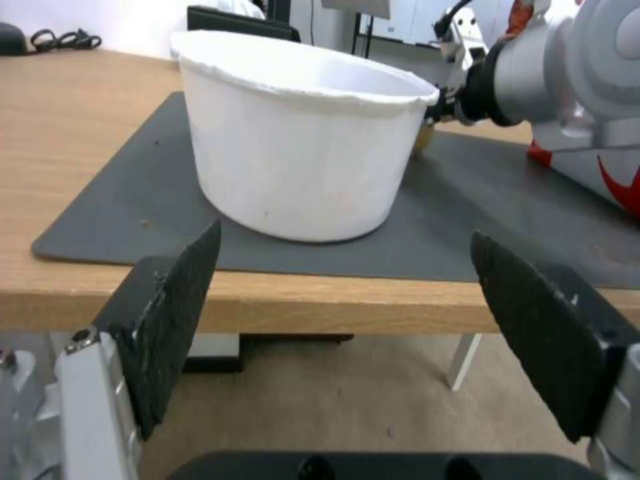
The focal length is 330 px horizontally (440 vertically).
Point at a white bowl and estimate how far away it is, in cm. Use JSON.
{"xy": [305, 131], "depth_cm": 21.8}
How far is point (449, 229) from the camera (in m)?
0.336
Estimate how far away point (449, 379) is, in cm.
126.2
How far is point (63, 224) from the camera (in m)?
0.236
